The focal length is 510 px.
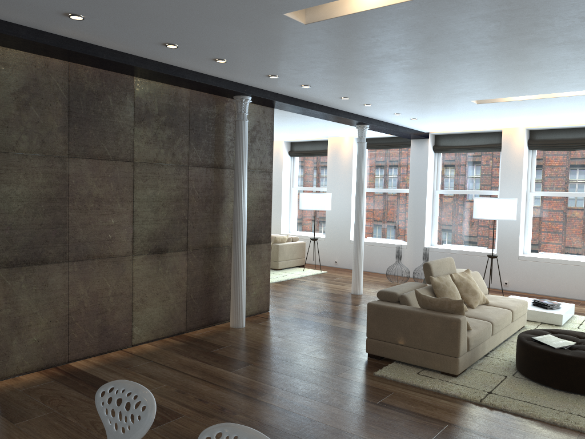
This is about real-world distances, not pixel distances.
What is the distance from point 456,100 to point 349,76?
76.6 inches

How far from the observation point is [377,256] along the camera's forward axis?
1113 cm

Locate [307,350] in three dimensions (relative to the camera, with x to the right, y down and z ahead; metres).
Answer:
(0.16, 1.44, 5.55)

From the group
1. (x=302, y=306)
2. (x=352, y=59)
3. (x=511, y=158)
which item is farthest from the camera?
(x=511, y=158)

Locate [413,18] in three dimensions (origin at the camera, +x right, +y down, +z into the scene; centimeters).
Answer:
(87, -144, 363)

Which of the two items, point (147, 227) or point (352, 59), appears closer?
point (352, 59)

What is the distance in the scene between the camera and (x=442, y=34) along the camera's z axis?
3984 mm

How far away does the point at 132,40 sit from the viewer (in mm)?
4379

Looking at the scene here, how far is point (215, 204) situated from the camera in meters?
6.37

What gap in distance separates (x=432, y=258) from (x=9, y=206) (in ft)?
26.3

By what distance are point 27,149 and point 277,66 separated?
248 centimetres

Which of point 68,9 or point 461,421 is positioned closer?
point 68,9

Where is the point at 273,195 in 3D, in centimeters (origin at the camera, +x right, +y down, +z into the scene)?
(-49, -61, 1295)

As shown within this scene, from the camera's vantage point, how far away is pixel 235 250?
6353 millimetres

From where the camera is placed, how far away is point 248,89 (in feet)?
20.0

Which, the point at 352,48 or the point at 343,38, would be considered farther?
the point at 352,48

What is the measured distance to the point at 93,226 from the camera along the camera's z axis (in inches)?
200

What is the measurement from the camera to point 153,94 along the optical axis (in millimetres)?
5552

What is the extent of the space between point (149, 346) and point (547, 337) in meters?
4.11

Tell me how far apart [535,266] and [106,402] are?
8616mm

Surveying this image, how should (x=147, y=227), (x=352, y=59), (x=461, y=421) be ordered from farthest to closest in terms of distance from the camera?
(x=147, y=227), (x=352, y=59), (x=461, y=421)

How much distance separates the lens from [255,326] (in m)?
6.48

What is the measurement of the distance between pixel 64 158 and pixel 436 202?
778 cm
